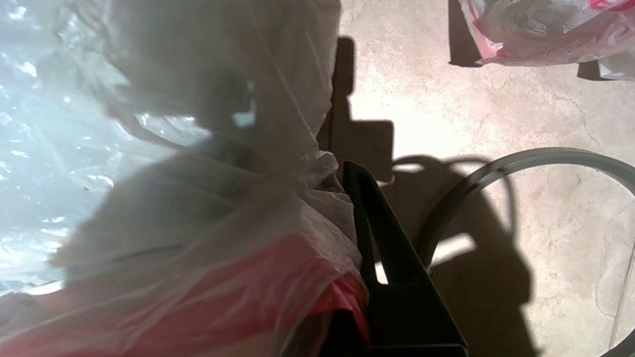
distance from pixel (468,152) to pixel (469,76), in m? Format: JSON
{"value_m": 0.070}
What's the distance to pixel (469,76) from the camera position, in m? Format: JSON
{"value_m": 0.332}
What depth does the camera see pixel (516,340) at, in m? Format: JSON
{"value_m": 0.370}
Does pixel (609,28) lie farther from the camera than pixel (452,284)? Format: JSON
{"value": false}
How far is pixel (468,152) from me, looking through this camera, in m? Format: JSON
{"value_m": 0.343}
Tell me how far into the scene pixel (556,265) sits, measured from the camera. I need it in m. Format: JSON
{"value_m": 0.356}
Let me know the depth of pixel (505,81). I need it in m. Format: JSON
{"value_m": 0.332}
